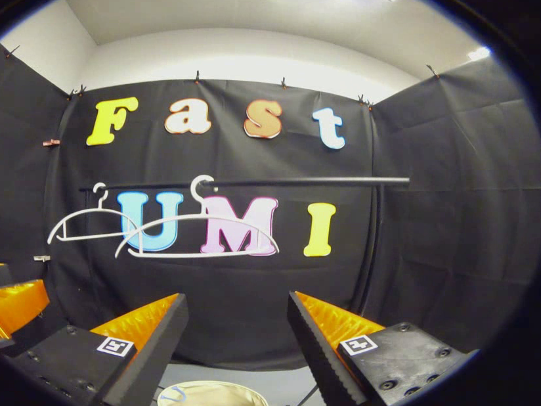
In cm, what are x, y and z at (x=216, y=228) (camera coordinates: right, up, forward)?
(-23.6, -13.2, 90.9)

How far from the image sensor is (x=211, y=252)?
0.895 meters

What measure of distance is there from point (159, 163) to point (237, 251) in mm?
585

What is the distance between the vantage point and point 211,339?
2.820 ft

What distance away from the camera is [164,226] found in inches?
33.22

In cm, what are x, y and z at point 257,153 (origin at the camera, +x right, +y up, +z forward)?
(-5.6, 26.6, 97.3)

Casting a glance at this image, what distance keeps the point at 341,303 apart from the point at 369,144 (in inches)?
42.34

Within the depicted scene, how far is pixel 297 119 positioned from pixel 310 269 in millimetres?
882

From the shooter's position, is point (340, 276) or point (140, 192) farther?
point (340, 276)

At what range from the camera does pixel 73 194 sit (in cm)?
71.0

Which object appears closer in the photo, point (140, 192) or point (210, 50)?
point (140, 192)

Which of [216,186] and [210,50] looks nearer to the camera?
[216,186]

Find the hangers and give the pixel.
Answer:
(90, 223)

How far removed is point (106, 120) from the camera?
29.95 inches

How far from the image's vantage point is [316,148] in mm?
1057

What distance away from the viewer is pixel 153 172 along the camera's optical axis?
0.839 m

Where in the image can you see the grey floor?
[274, 380]

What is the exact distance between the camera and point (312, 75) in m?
1.364

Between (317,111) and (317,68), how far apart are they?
742mm
